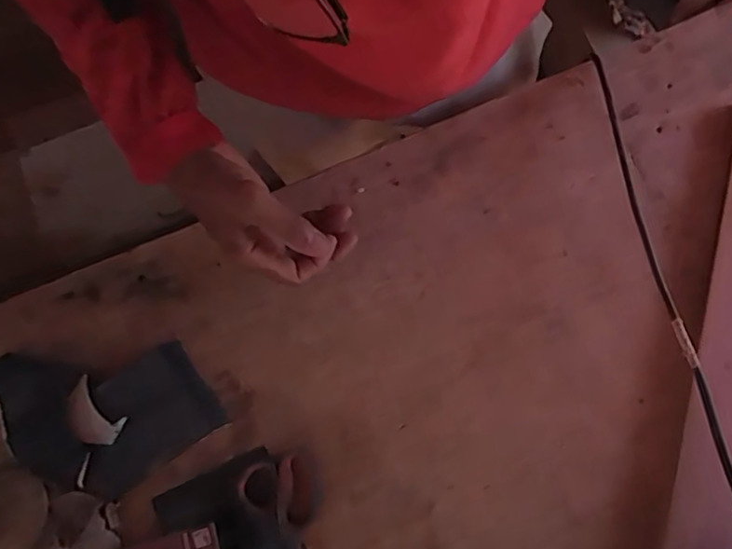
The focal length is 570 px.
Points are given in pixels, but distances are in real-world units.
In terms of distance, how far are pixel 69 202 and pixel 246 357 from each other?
4.154 ft

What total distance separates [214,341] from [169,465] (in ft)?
0.39

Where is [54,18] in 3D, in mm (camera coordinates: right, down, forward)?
(-198, -164, 440)

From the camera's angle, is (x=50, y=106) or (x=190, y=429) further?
(x=50, y=106)

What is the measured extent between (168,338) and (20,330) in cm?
15.0

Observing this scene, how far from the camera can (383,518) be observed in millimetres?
489

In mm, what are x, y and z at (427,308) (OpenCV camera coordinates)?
(62, 35, 554)

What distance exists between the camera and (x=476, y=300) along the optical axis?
54.7 cm

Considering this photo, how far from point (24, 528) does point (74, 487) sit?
0.05m

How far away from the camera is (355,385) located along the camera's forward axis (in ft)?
1.78

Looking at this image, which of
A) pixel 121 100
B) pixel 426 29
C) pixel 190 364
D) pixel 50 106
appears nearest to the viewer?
pixel 426 29

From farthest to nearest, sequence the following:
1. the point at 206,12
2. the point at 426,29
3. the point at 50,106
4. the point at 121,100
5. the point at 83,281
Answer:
1. the point at 50,106
2. the point at 83,281
3. the point at 206,12
4. the point at 121,100
5. the point at 426,29

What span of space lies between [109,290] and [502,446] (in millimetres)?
415

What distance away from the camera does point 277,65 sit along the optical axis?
20.52 inches

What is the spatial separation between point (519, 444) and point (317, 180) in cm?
33.5

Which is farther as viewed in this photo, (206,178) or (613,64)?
(613,64)

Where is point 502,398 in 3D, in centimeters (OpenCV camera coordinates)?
(12.7, 11.5, 50.7)

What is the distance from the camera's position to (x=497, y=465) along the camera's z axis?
48.6cm

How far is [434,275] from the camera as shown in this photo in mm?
563

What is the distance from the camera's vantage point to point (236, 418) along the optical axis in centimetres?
55.5

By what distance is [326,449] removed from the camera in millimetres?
518

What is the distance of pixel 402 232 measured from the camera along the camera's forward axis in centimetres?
58.3

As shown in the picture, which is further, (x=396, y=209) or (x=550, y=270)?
(x=396, y=209)
